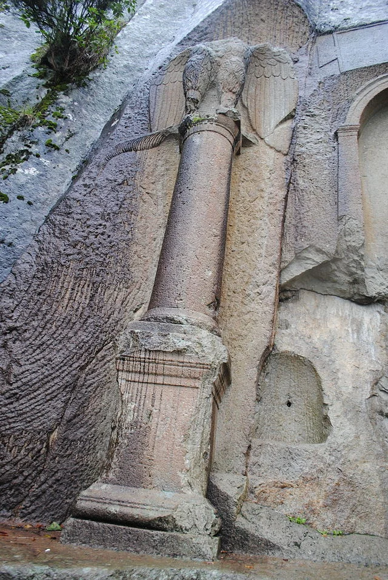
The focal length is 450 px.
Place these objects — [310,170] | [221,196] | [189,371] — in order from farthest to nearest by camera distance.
1. [310,170]
2. [221,196]
3. [189,371]

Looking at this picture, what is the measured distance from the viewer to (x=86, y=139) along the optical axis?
448cm

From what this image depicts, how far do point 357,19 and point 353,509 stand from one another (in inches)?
207

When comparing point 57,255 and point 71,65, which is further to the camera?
point 71,65

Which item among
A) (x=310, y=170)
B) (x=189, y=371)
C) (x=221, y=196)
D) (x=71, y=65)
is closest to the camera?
(x=189, y=371)

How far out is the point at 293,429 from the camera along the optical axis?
3.35m

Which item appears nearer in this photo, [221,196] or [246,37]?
[221,196]

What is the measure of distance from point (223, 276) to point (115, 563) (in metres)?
2.18

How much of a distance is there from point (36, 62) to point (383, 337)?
188 inches

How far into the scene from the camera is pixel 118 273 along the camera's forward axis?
350cm

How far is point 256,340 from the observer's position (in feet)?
10.7

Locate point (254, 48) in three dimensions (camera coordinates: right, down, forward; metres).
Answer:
(0.61, -2.43, 4.54)

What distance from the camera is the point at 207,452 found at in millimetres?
2559

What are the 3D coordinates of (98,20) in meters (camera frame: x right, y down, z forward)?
(-1.10, -3.11, 5.21)

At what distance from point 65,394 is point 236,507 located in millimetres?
1291

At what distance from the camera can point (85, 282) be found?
3434 millimetres

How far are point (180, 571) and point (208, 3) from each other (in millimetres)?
6065

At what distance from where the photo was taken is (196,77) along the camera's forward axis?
3.88m

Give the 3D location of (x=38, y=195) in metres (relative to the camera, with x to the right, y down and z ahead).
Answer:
(-1.36, -0.83, 3.96)

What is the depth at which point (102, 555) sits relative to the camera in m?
1.93

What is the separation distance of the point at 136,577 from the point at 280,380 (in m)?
2.11

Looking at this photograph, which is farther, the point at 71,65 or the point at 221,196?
the point at 71,65

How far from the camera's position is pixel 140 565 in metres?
1.73
